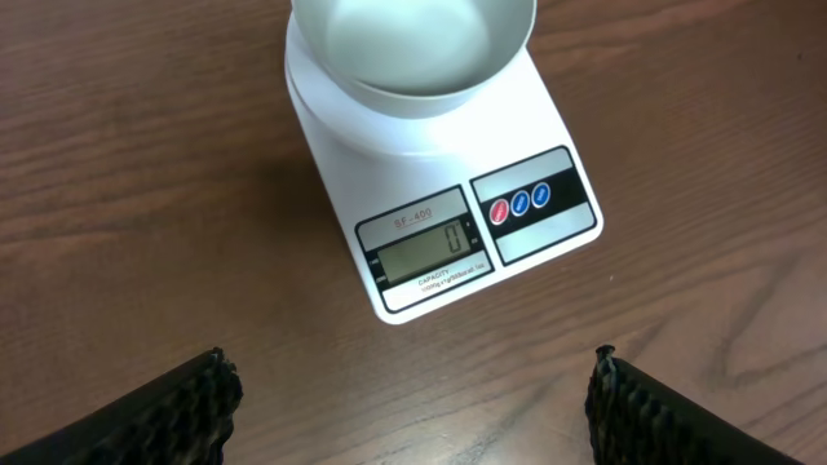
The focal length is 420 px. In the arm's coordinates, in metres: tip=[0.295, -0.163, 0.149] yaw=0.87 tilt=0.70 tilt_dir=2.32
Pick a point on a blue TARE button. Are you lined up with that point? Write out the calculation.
Blue TARE button: at (540, 194)
Spot straight below the gripper: (386, 352)
Error right in the image ≈ 0.090 m
Error up in the image ≈ 0.093 m
Image right, in the arm's axes = (cos(yaw), sin(yaw)) = (cos(0.87), sin(0.87)) = (0.645, 0.764)
Image up, in the arm's axes = (-sin(yaw), cos(yaw)) = (-0.764, 0.645)
Move = error right × image right + error up × image up = 0.090 × (0.645, 0.764) + 0.093 × (-0.764, 0.645) = (-0.013, 0.129) m
New position = tip + move = (0.295, -0.163) + (-0.013, 0.129) = (0.282, -0.034) m
Distance to move = √((-0.013)² + 0.129²) = 0.130 m
Lined up (within 0.02 m)? 0.130 ≥ 0.02, so no
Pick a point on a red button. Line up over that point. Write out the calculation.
Red button: at (498, 213)
Spot straight below the gripper: (386, 352)
Error right in the image ≈ 0.063 m
Error up in the image ≈ 0.081 m
Image right, in the arm's axes = (cos(yaw), sin(yaw)) = (cos(0.87), sin(0.87)) = (0.645, 0.764)
Image up, in the arm's axes = (-sin(yaw), cos(yaw)) = (-0.764, 0.645)
Move = error right × image right + error up × image up = 0.063 × (0.645, 0.764) + 0.081 × (-0.764, 0.645) = (-0.021, 0.100) m
New position = tip + move = (0.295, -0.163) + (-0.021, 0.100) = (0.274, -0.063) m
Distance to move = √((-0.021)² + 0.100²) = 0.102 m
Lined up to begin with (within 0.02 m)? 0.102 ≥ 0.02, so no
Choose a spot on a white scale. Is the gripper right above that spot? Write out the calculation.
White scale: at (460, 193)
Spot straight below the gripper: (386, 352)
Error right in the image ≈ 0.040 m
Error up in the image ≈ 0.092 m
Image right, in the arm's axes = (cos(yaw), sin(yaw)) = (cos(0.87), sin(0.87)) = (0.645, 0.764)
Image up, in the arm's axes = (-sin(yaw), cos(yaw)) = (-0.764, 0.645)
Move = error right × image right + error up × image up = 0.040 × (0.645, 0.764) + 0.092 × (-0.764, 0.645) = (-0.044, 0.090) m
New position = tip + move = (0.295, -0.163) + (-0.044, 0.090) = (0.251, -0.073) m
Distance to move = √((-0.044)² + 0.090²) = 0.100 m
Lined up (within 0.02 m)? 0.100 ≥ 0.02, so no
